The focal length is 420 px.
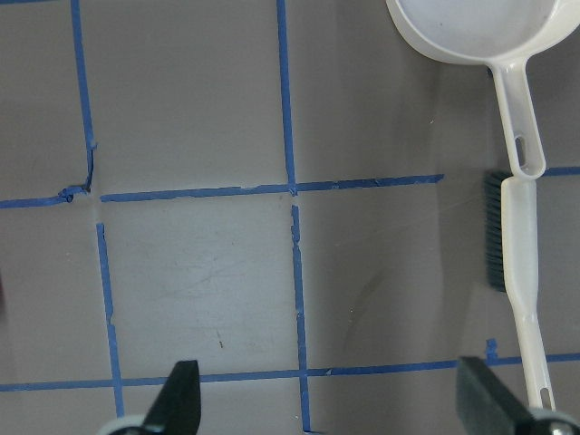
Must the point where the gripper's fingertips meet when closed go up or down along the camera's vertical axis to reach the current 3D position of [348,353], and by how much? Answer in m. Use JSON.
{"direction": "down", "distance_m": 0.115}

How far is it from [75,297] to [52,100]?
24.3 cm

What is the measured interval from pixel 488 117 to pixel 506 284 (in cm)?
19.8

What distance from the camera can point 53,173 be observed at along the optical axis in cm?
51.1

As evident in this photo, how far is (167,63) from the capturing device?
49.5 centimetres

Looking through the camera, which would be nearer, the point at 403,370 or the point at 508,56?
the point at 508,56

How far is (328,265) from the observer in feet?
1.720

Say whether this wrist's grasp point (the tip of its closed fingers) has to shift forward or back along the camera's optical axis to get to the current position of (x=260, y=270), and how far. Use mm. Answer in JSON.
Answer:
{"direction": "forward", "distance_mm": 365}

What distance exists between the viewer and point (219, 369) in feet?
1.774

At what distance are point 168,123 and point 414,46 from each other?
305 mm

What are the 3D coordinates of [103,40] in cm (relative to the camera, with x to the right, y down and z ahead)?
(-22.1, -21.0, 49.2)

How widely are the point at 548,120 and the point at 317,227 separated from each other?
1.006 feet

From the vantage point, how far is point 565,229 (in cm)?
51.9

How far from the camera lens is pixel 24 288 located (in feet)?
1.731

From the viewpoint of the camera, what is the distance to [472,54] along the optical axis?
1.623 feet

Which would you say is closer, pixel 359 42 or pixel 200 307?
pixel 359 42

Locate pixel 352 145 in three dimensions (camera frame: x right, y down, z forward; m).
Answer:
(0.073, -0.089, 0.507)

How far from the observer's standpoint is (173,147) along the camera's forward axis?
507 mm

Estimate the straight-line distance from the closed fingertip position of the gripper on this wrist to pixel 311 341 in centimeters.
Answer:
38.9

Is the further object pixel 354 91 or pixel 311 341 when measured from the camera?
pixel 311 341

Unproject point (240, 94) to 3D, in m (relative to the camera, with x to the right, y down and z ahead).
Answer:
(-0.062, -0.148, 0.500)

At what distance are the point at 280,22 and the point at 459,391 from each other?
0.456m

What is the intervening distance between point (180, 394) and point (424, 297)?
0.454m

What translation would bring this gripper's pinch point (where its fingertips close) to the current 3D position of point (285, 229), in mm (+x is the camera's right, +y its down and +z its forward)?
(-22, -44, 359)

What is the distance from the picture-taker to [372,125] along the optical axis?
0.504m
